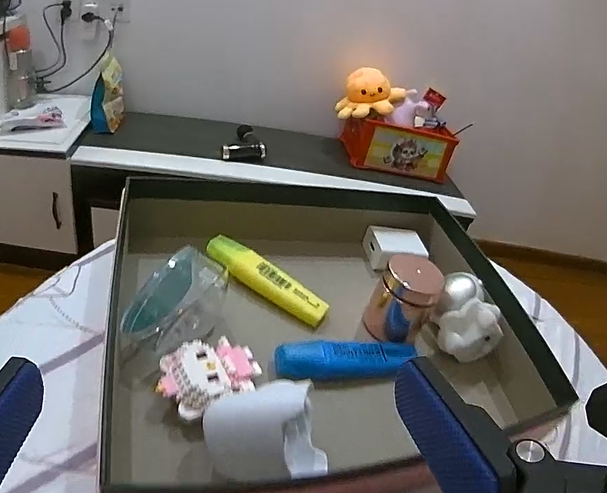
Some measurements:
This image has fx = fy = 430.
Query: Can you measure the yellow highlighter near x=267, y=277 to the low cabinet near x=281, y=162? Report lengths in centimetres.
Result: 90.8 centimetres
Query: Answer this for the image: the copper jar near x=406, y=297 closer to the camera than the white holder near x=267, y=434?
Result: no
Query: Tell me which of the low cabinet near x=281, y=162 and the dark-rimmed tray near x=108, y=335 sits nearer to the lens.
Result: the dark-rimmed tray
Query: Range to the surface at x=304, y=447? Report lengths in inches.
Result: 7.6 inches
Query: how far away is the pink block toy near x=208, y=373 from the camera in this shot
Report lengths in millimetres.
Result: 215 millimetres
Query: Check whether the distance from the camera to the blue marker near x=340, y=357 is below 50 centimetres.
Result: yes
